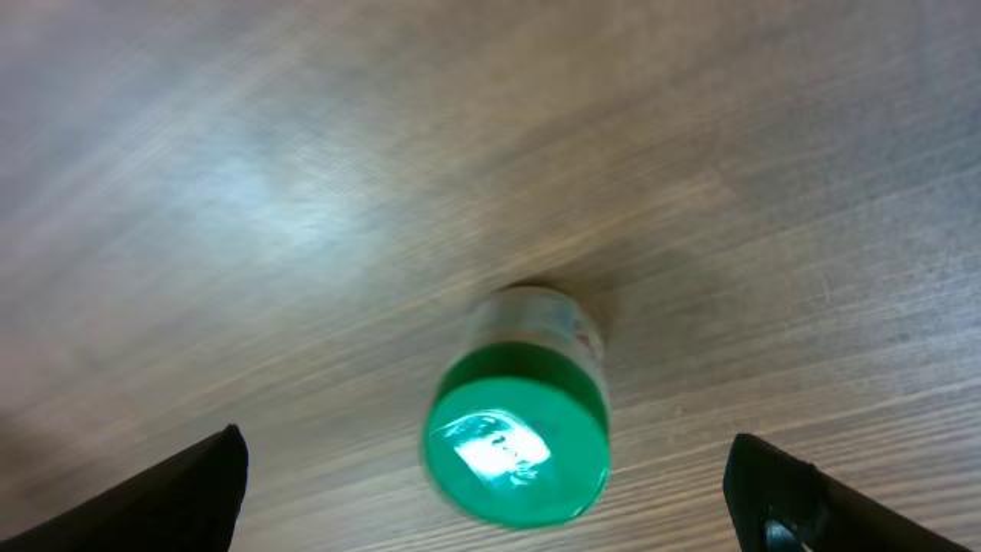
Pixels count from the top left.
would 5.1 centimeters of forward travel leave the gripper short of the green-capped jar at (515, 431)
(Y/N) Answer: N
